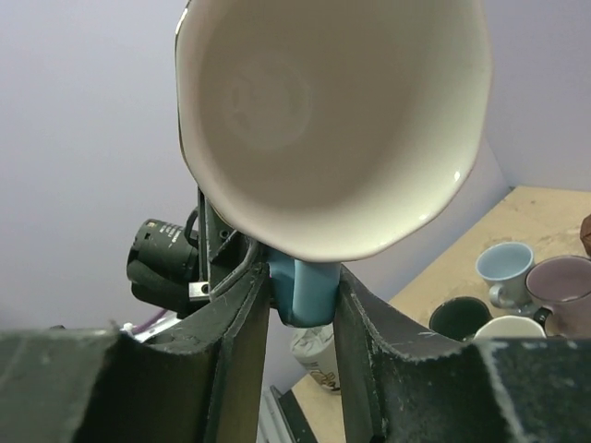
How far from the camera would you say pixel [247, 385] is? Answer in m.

Approx. 0.094 metres.

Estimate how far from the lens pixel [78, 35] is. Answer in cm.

Approx. 56.4 centimetres.

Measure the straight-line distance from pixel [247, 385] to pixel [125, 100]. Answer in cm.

Approx. 63.2 centimetres.

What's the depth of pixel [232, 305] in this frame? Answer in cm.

Approx. 9.7 centimetres.

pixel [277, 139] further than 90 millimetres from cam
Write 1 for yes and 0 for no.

1

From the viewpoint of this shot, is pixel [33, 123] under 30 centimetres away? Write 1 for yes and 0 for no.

0

